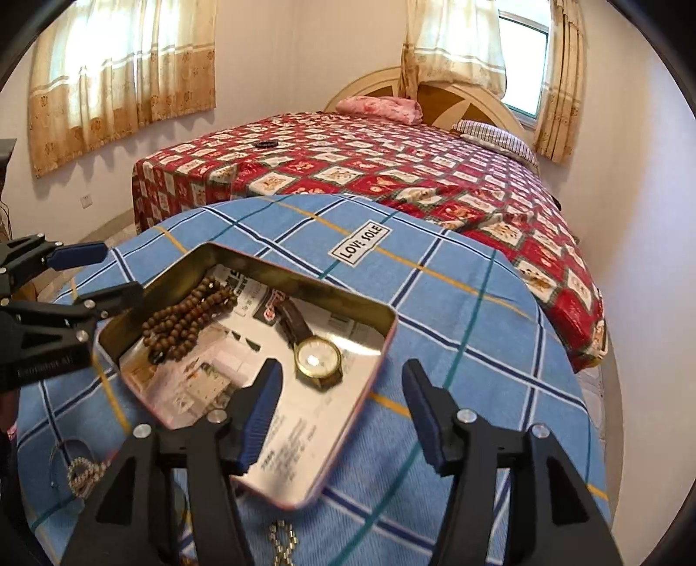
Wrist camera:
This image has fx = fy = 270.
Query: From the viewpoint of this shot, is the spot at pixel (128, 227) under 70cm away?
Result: no
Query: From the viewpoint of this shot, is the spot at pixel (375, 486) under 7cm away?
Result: no
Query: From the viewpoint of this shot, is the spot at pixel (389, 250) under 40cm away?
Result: yes
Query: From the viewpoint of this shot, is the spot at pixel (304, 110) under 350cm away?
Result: yes
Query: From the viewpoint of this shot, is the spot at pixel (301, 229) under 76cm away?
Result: yes
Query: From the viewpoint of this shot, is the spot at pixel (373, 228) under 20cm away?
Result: no
